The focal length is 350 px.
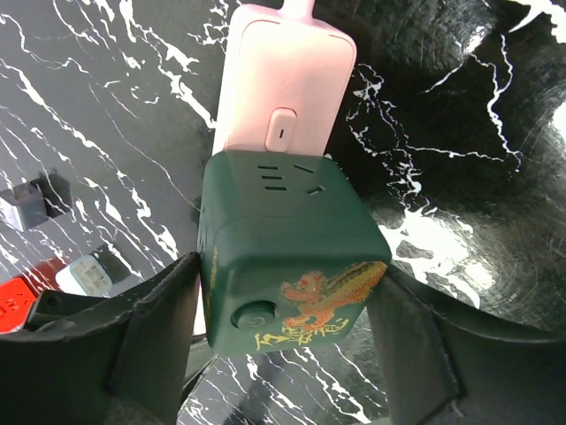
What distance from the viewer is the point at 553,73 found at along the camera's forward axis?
0.114 metres

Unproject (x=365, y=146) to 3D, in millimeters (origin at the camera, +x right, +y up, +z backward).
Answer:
(36, 32, -157)

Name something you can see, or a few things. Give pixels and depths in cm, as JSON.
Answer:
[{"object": "switch", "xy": [281, 130], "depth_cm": 12.9}, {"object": "socket", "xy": [287, 88], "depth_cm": 12.2}, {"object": "plug", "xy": [287, 258], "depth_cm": 9.6}]

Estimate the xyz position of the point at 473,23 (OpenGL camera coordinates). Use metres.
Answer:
(0.064, 0.066, -0.118)

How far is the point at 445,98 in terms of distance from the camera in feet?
0.434

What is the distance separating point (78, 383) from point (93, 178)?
0.844 ft

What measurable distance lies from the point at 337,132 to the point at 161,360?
0.117m

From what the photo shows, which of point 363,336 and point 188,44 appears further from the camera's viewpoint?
point 363,336

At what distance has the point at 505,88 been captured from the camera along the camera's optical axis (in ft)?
0.399

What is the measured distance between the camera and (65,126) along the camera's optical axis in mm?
266

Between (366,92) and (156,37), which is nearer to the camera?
(366,92)

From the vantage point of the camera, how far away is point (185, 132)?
0.207 metres

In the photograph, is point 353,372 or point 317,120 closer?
point 317,120

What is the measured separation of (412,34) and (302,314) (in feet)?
0.358

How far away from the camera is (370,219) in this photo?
115mm

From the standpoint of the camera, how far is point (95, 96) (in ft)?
0.763

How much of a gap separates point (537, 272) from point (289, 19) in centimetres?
14.0

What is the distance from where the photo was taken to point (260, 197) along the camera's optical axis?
0.111m
